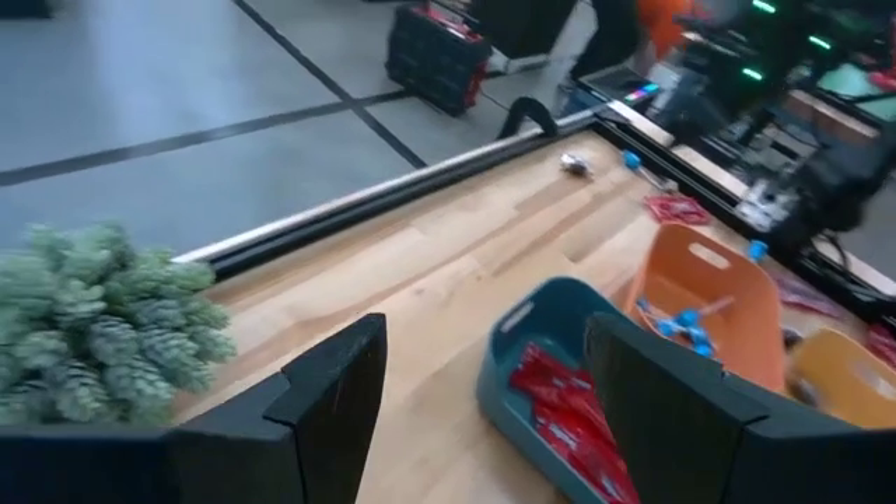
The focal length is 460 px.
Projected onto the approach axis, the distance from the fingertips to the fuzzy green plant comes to 11.1 cm.
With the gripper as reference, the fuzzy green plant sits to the left.
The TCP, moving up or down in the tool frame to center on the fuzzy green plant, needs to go 6.8 cm down.
